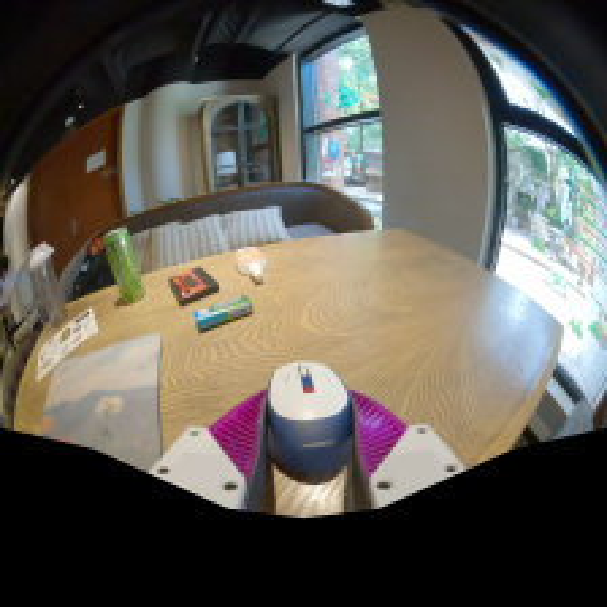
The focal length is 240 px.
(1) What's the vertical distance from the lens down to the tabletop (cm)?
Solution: 18.9
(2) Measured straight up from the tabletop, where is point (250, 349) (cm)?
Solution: 0.0
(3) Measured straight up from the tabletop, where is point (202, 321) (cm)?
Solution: 1.6
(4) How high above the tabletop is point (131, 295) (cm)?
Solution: 1.7
